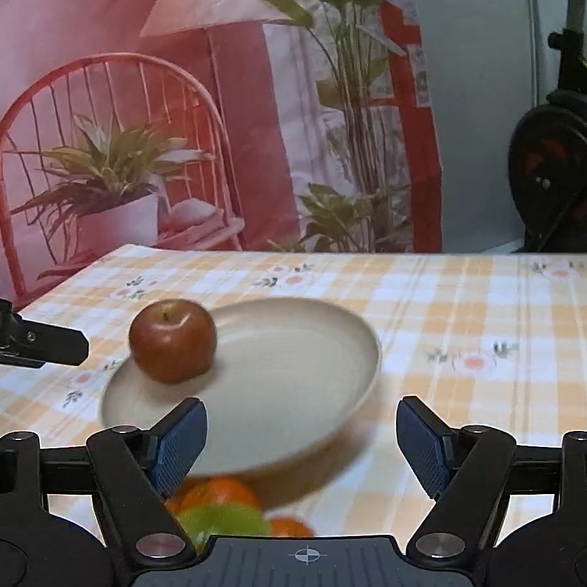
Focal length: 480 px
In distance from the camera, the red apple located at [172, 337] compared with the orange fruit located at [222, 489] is farther.
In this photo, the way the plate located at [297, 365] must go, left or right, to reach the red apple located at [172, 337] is left.
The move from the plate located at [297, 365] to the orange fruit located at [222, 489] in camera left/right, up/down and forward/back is 3.5 cm left, 4.3 cm down and 12.8 cm back.
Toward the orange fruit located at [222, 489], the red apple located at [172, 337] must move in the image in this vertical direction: down.
